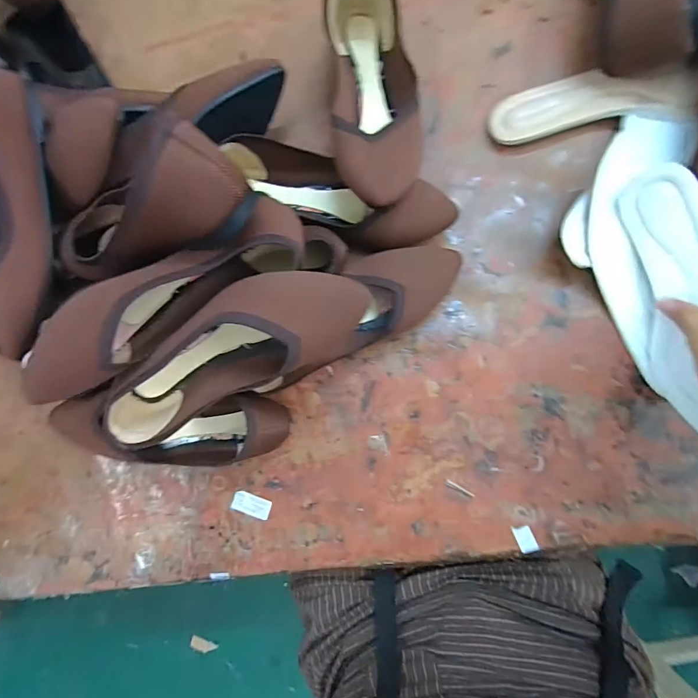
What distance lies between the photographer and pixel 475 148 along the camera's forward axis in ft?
1.421

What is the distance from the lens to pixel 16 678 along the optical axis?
1.076 m

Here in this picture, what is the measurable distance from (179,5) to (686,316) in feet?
2.023

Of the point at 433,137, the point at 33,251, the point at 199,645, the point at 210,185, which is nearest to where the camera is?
the point at 210,185

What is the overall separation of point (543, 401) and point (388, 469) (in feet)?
0.528

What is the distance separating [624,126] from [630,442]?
29.1 centimetres

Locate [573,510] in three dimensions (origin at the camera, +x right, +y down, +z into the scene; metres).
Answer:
(0.205, 0.150, 0.382)

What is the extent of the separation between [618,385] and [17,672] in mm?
1707

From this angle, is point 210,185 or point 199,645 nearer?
point 210,185

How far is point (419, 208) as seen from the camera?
385 mm

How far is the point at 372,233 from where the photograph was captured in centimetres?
38.8

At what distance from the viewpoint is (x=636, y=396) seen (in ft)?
1.289

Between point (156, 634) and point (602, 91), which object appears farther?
point (156, 634)

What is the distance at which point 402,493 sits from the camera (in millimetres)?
394

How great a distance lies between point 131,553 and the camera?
407 mm

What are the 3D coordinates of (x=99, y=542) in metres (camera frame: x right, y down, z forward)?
(-0.276, 0.214, 0.412)

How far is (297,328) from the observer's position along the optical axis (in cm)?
29.5

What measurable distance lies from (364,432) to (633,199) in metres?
0.312

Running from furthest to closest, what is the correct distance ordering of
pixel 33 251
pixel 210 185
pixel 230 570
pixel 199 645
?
pixel 199 645 → pixel 230 570 → pixel 33 251 → pixel 210 185

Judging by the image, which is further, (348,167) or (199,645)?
(199,645)

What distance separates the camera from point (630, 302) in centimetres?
39.3

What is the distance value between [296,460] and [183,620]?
1032 millimetres

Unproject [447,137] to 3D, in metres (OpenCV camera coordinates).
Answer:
(0.098, -0.214, 0.436)
